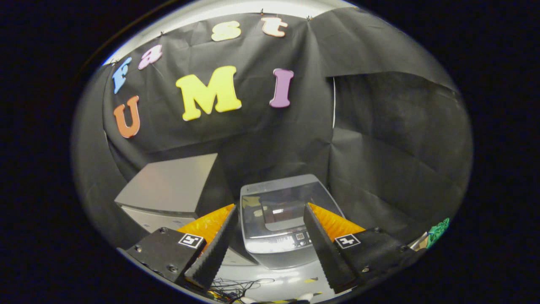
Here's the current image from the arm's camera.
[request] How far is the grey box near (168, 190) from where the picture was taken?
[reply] 261 millimetres.
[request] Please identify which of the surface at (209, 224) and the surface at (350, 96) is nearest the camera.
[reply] The surface at (209, 224).
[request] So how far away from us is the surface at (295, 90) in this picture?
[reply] 735 millimetres.
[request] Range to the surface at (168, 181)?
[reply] 294 millimetres.
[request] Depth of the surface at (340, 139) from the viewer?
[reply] 814 millimetres.
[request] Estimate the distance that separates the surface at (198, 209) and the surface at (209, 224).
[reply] 176 millimetres.
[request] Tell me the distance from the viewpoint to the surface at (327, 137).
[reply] 876 millimetres.
